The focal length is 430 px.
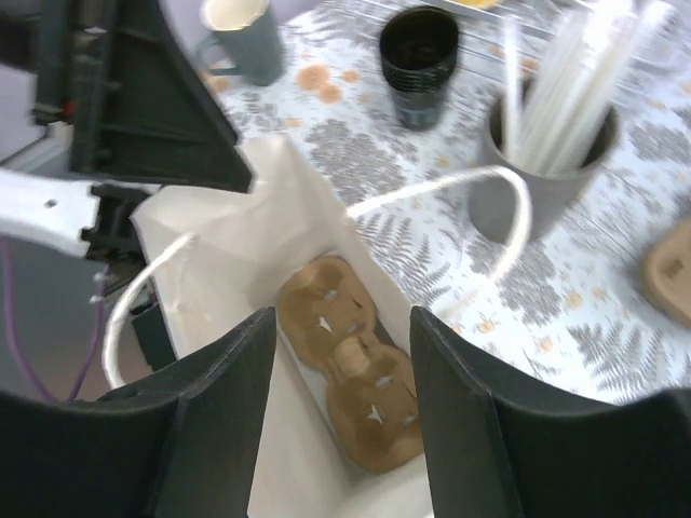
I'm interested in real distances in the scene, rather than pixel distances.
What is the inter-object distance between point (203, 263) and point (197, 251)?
0.041ft

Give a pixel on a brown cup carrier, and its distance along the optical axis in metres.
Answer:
(356,378), 0.423 metres

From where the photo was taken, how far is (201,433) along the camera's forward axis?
74 mm

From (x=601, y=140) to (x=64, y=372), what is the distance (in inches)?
25.43

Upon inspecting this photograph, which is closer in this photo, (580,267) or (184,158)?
(184,158)

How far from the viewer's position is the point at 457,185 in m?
0.516

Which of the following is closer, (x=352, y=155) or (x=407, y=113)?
(x=407, y=113)

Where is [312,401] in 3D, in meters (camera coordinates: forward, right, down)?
(0.452, -0.036, 0.147)

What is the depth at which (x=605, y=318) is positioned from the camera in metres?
0.441

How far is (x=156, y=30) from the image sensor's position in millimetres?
172

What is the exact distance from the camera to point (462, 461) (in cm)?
8.3

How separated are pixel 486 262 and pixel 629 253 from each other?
0.499ft

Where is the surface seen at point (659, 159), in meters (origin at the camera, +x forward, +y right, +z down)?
(0.483, 0.361, -0.121)

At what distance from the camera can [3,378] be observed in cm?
53.7

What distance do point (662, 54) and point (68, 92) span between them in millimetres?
645

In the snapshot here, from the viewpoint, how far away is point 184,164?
0.209 metres

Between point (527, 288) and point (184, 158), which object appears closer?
point (184, 158)

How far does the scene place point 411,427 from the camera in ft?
1.367
